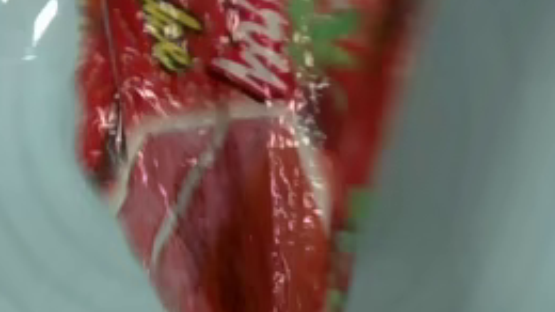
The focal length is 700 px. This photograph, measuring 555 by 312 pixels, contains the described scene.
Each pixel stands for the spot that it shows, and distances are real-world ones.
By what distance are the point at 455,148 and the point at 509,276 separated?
0.061 feet

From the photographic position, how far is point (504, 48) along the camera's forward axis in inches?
3.26

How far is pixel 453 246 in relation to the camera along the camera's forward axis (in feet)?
0.295

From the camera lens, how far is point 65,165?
0.316ft

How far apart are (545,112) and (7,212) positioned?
74mm

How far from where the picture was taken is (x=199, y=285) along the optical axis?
0.295 feet

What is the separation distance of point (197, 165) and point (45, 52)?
0.085 feet

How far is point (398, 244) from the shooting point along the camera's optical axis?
0.092 m

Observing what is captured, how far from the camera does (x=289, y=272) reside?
8.5 centimetres

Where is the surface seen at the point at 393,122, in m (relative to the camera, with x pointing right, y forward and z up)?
(0.015, 0.089, 0.004)

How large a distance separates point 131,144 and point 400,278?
4.0 centimetres

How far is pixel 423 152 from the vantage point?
0.088 m

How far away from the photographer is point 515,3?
8.1 centimetres

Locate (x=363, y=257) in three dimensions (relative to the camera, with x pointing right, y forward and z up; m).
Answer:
(0.012, 0.093, -0.014)

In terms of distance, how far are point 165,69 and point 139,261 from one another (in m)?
0.027

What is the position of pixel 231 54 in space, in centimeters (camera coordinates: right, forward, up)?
(-0.5, 8.3, 1.2)

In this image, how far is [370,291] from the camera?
9.4 cm
